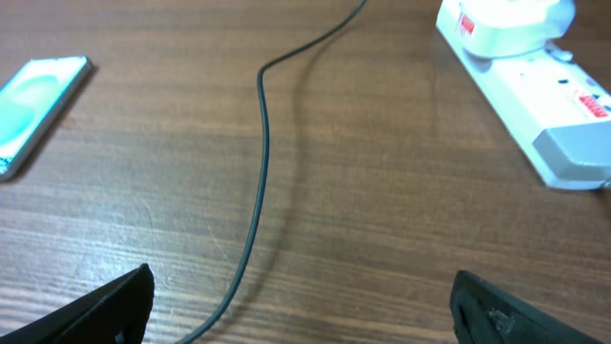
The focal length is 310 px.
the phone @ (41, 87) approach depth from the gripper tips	21.0 centimetres
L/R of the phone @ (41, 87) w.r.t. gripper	left
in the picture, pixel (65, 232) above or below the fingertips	above
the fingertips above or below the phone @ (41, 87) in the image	below
